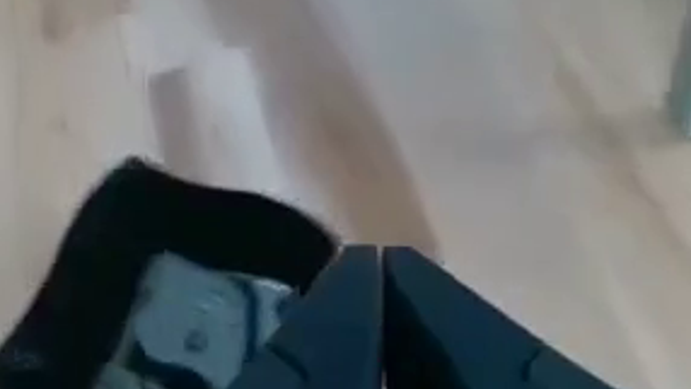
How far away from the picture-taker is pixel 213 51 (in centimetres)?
32.0

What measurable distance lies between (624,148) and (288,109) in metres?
0.121

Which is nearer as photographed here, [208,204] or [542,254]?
[542,254]

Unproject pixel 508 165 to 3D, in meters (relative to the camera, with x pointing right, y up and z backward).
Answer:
(0.056, 0.010, -0.272)

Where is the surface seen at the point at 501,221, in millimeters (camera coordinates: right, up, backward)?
(51, -8, -263)

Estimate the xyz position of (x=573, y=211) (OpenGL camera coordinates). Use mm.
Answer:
(75, -5, -261)

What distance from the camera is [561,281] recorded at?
0.823 ft

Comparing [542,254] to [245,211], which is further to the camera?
[245,211]

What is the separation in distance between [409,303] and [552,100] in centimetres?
21.1

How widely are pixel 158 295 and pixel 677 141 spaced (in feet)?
0.603

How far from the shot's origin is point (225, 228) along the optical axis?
279 millimetres

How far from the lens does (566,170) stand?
0.878 feet

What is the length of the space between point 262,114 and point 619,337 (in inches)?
5.83

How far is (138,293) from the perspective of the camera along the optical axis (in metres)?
0.273

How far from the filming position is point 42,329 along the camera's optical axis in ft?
0.891

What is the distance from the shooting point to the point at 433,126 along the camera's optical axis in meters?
0.285

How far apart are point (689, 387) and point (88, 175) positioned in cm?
21.9

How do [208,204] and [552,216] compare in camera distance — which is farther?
[208,204]

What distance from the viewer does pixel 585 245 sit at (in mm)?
255

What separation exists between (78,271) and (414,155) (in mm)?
127

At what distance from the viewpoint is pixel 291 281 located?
0.266 m
